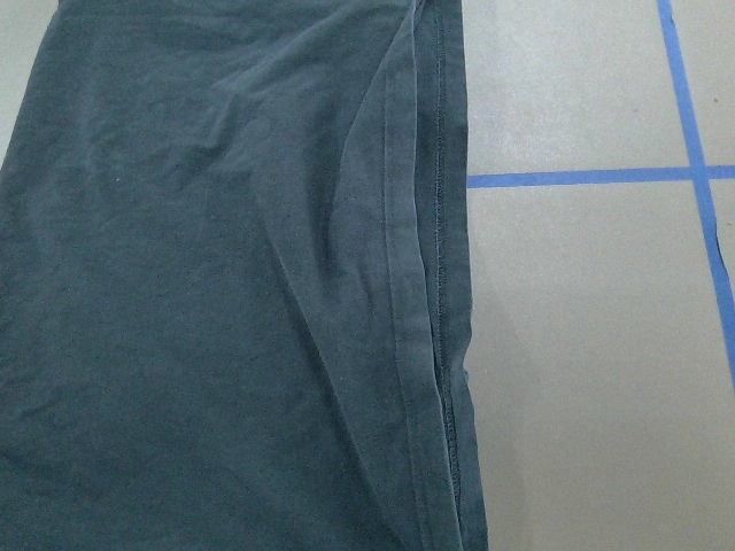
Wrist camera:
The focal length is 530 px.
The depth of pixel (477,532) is 0.292 meters.
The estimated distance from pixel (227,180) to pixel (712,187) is 0.333 meters.
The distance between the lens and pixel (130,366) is 0.344 meters.
